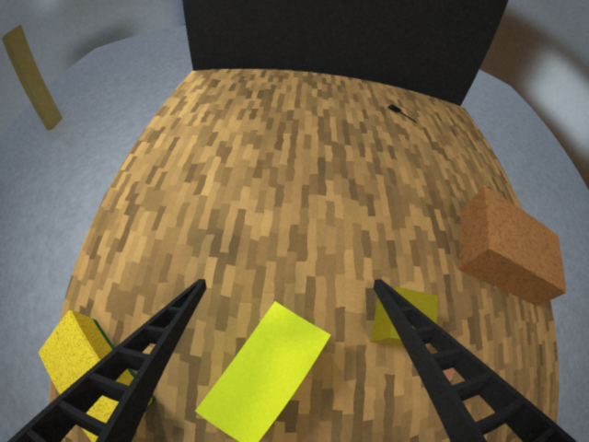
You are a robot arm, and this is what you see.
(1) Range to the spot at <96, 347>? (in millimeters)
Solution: Close to 126 mm.
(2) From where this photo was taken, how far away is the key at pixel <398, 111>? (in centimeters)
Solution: 35.5 cm.
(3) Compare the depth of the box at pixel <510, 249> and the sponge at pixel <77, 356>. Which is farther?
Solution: The box, it's more distant.
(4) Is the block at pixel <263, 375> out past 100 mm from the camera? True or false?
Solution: True.
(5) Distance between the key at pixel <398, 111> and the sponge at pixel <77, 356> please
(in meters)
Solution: ~0.505 m
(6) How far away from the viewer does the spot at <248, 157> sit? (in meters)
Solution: That's 0.275 m.
